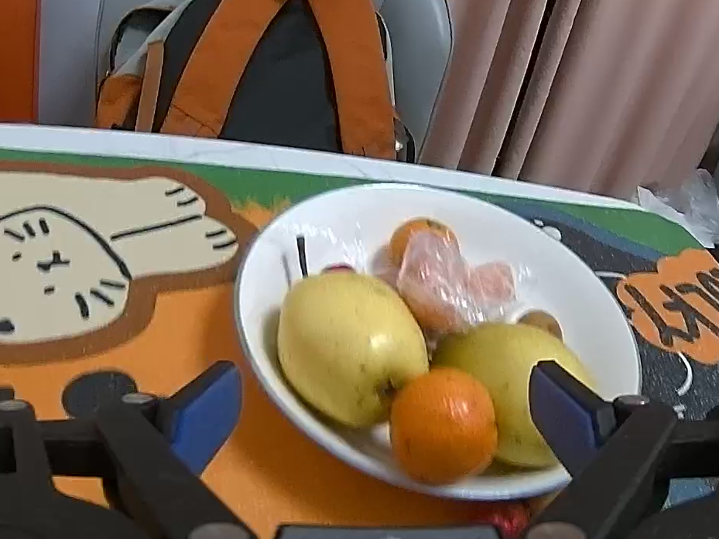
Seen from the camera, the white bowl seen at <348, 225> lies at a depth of 32.5 cm.
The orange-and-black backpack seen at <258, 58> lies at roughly 61.7 cm from the camera.
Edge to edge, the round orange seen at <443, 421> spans 3.8 cm.
